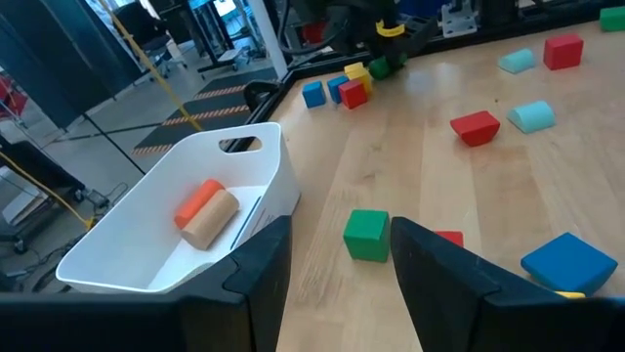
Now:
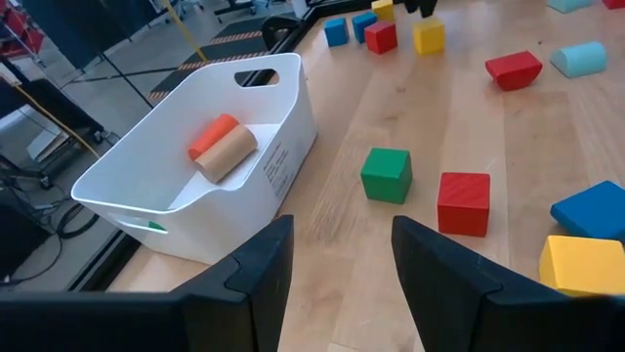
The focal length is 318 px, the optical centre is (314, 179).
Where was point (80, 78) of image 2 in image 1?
[62, 137]
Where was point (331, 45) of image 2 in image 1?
[310, 106]
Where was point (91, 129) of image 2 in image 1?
[72, 188]
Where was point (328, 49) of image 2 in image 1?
[307, 110]
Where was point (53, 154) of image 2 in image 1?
[29, 215]
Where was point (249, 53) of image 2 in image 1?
[232, 107]
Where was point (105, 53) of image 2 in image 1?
[89, 112]
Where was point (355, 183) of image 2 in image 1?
[339, 243]
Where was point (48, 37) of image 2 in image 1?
[31, 99]
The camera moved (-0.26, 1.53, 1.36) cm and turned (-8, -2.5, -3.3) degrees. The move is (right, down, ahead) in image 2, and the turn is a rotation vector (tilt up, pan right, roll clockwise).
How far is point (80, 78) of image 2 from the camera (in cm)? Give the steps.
In image 1: (62, 137)
Lens distortion: small
With the camera's turn undone = (62, 137) rotated by (8, 2.5, 3.3) degrees = (81, 79)
Shift in x = 81 - 80 = 1 px, too small to triangulate
Depth by eye: about 414.0 cm
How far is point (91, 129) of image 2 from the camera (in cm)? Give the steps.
In image 1: (72, 188)
Lens distortion: small
With the camera's turn undone = (72, 188) rotated by (8, 2.5, 3.3) degrees = (92, 131)
Shift in y = 131 - 129 = 2 px, too small to triangulate
Depth by eye: about 253.1 cm
